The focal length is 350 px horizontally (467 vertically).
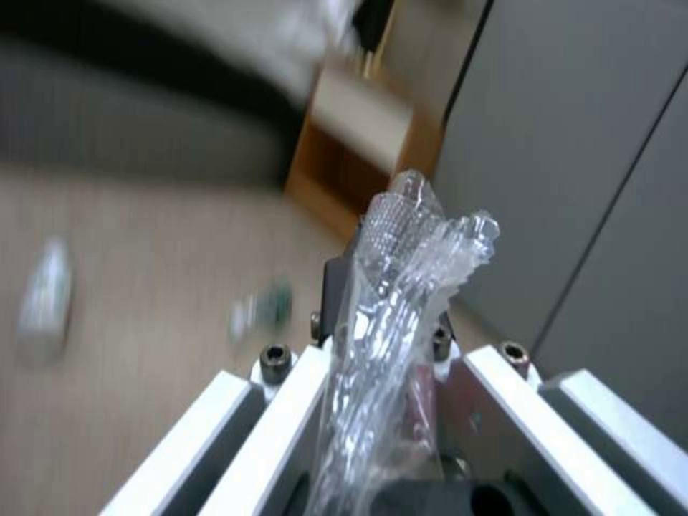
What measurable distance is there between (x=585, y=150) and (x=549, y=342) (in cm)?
47.0

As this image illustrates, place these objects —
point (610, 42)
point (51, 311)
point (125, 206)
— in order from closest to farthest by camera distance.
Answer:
point (51, 311) → point (125, 206) → point (610, 42)

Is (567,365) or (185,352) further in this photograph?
(567,365)

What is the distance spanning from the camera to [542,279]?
115.0 cm

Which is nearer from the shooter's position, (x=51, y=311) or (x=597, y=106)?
(x=51, y=311)

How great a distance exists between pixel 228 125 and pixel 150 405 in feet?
2.433

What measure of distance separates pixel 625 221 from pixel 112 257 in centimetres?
131.6

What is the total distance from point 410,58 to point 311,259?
72.3 centimetres

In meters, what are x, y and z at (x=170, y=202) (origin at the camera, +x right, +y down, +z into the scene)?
(-0.457, -0.112, 0.915)

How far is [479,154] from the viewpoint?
1221mm

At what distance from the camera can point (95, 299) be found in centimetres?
57.2

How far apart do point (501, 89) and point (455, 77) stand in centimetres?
15.9

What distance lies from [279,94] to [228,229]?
0.425m

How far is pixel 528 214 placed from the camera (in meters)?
1.157

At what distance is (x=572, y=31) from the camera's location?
1059 millimetres

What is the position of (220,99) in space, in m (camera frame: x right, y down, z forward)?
(-0.358, -0.345, 1.002)

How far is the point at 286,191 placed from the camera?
1.327m

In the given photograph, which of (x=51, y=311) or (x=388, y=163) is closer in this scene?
(x=51, y=311)

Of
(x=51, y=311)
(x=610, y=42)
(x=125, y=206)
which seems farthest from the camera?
(x=610, y=42)

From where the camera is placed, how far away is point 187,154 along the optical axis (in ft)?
3.238

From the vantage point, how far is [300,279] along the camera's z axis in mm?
911

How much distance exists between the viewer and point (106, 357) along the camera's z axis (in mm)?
503

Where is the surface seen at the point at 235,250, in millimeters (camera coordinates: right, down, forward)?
(-276, -17, 880)
